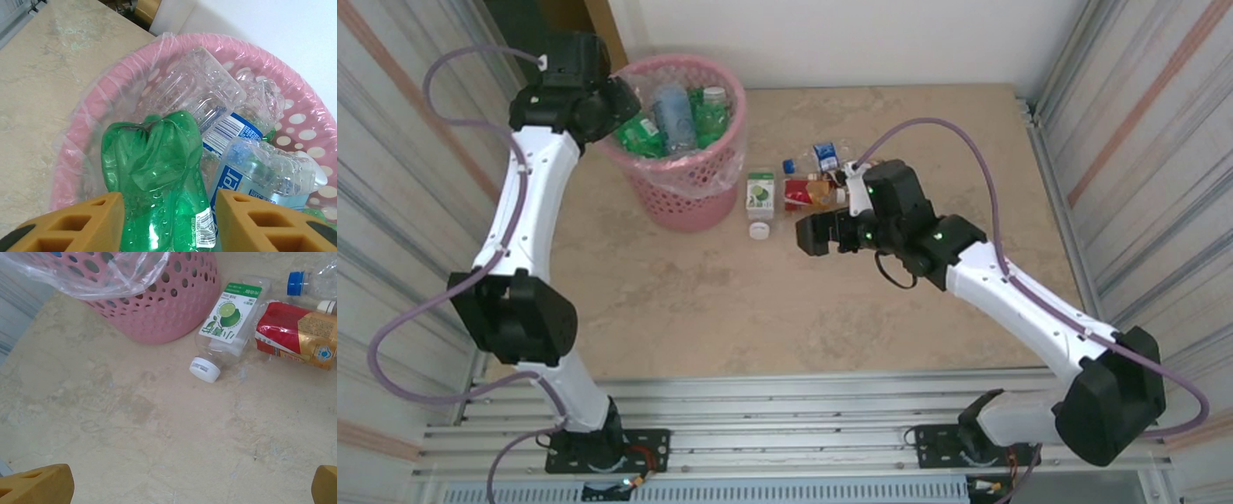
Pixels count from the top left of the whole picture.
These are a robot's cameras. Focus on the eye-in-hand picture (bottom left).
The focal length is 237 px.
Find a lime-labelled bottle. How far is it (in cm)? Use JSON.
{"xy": [228, 320], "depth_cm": 31.6}
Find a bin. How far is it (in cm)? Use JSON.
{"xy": [174, 302], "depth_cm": 31.8}
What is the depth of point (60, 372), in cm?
46.3
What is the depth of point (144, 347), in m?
0.41
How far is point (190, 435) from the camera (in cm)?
32.0
